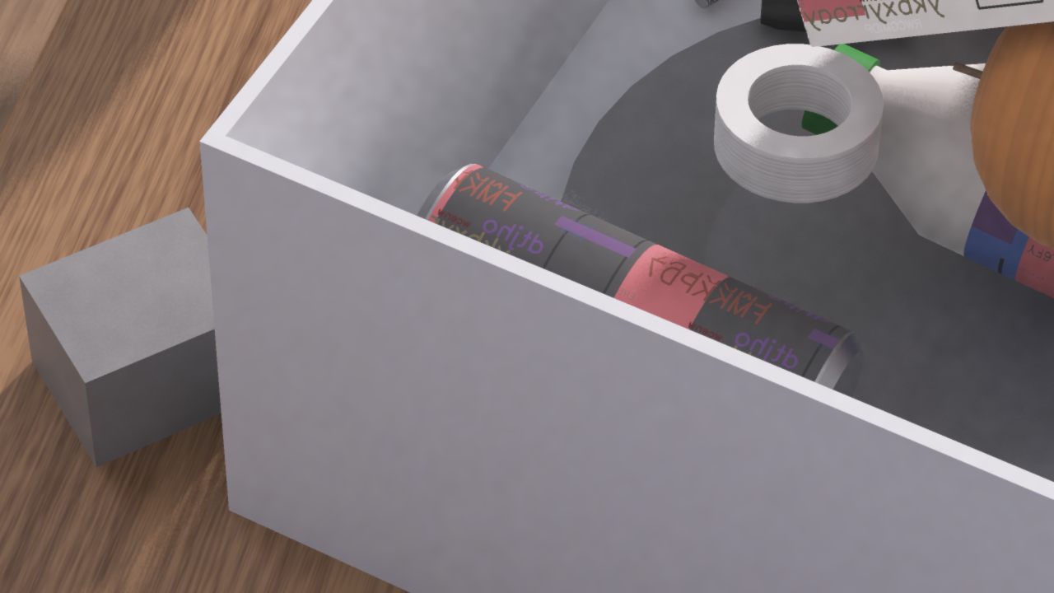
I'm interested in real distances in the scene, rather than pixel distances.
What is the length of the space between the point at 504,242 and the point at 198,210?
166mm

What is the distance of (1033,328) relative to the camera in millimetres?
1052

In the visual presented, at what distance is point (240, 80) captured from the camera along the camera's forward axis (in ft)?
3.683

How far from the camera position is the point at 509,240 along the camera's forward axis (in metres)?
0.955

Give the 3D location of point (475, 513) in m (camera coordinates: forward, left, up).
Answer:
(0.941, 0.015, -0.063)

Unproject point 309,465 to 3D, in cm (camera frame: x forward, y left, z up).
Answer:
(96.6, 6.4, -5.0)

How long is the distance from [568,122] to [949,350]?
157mm

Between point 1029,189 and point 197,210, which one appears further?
point 197,210

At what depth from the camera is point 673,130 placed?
1092mm

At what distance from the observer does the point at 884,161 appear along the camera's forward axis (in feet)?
3.357

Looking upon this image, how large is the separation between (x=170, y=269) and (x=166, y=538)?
0.083 metres

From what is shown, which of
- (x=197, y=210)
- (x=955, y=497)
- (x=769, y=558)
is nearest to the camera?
(x=955, y=497)

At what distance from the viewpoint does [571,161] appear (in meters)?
1.098

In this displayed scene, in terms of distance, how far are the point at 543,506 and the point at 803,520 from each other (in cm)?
8.8

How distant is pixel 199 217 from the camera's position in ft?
3.553

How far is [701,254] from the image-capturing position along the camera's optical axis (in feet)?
3.504

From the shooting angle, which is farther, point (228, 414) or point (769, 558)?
point (228, 414)

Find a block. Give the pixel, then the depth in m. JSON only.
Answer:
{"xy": [128, 335], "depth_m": 0.996}
